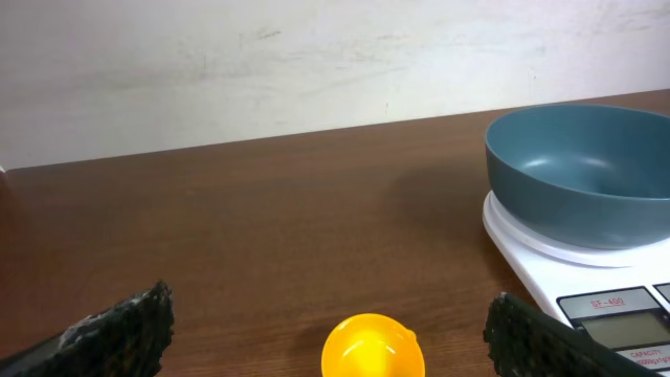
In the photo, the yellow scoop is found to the right of the gripper.
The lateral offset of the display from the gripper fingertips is 0.203 m to the right.
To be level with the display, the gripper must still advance 0.092 m.
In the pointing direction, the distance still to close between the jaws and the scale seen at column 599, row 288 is 0.123 m.
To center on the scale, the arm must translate right.
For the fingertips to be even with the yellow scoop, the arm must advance 0.092 m.
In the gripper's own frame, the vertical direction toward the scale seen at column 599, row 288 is down.
